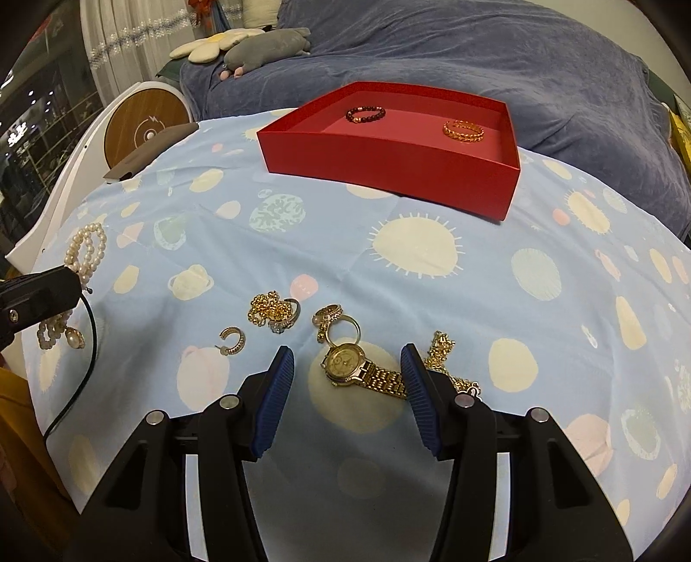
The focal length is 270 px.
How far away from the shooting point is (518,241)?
0.177 m

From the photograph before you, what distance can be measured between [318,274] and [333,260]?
15mm

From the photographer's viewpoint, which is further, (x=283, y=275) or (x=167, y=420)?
(x=283, y=275)

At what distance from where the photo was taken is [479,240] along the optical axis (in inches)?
7.09

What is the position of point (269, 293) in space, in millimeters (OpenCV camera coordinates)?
(-49, 9, 167)

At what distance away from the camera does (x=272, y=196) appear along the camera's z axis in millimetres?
232

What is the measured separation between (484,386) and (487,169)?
14.3 centimetres

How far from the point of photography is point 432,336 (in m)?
0.141

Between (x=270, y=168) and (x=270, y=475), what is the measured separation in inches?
10.58

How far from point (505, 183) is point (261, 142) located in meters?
0.225

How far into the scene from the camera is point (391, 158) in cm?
19.1

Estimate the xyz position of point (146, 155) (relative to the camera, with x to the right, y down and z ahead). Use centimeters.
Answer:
(-39.3, -24.6, 37.0)

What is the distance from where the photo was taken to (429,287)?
16.0 cm

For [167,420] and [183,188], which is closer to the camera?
[167,420]

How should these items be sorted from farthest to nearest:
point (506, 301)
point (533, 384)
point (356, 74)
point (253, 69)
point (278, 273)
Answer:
point (253, 69)
point (356, 74)
point (278, 273)
point (506, 301)
point (533, 384)

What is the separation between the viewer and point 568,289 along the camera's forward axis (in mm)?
146

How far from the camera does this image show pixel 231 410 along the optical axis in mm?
72

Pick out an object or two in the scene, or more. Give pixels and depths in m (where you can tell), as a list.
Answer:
- earring (233,339): 0.149 m
- blue spotted cloth (432,242): 0.182 m
- gold watch (361,367): 0.130 m
- gold bracelet (442,348)
- gold chain (270,308)
